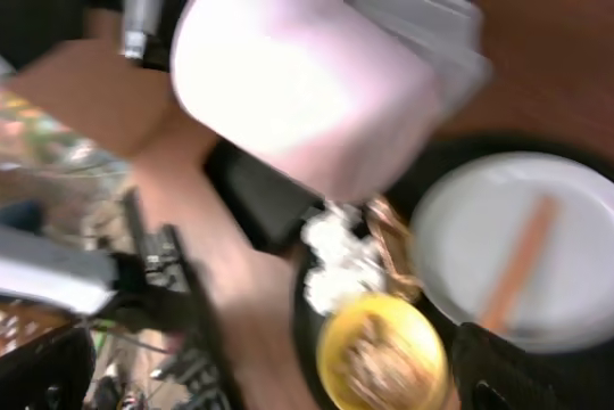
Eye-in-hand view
In this image, which way should the gripper move vertically to get farther from the round black tray at (600, 365)? Answer up or down.
Answer:
up
Straight-line distance from the fingertips of the gripper to the white plate at (574, 309): greater than 50 cm?
Answer:
no
Compared to the white plate at (574, 309), does the yellow bowl at (390, 308) lie to the left or the right in this wrist-camera image?
Answer:
left
The yellow bowl at (390, 308) doesn't move. Which way, right or left, does the round black tray at (600, 365) need to travel in the image to reach it?
Answer:
left
